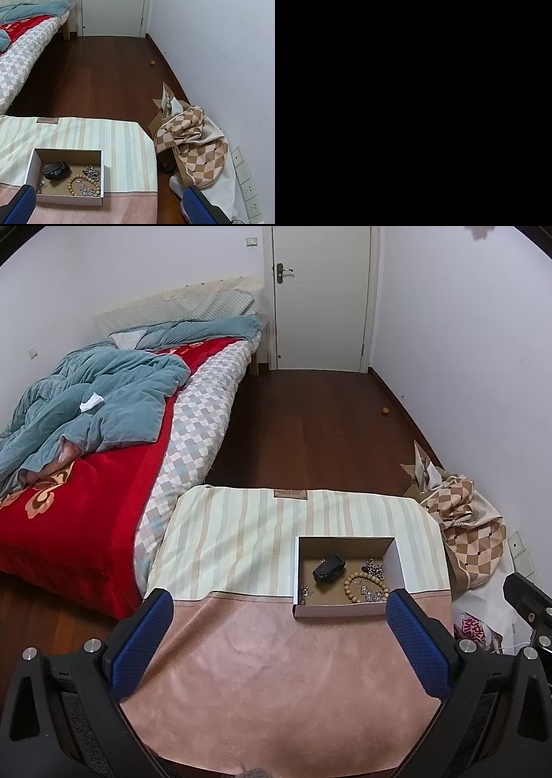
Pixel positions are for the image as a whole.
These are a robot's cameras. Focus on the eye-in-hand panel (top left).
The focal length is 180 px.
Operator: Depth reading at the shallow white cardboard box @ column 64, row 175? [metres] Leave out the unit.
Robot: 0.398
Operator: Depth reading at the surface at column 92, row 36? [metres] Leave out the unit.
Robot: 2.204
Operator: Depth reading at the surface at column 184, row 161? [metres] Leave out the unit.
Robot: 0.783
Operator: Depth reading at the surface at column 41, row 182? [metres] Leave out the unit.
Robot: 0.376
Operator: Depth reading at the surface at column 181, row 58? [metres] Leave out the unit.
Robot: 1.427
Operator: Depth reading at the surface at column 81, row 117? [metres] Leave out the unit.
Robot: 1.162
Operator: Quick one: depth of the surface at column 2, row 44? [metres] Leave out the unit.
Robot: 0.737
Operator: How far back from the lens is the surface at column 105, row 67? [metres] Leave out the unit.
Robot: 1.643
